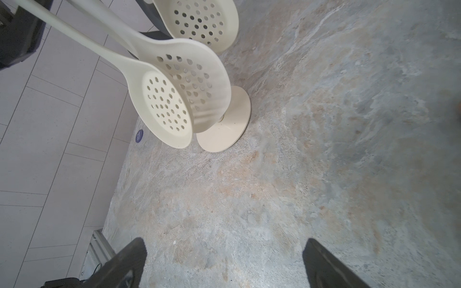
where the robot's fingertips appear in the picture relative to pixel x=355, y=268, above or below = above
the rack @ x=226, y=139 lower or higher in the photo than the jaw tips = higher
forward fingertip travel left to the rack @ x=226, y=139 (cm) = 24.0
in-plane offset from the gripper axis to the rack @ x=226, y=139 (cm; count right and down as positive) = [0.3, 3.7]
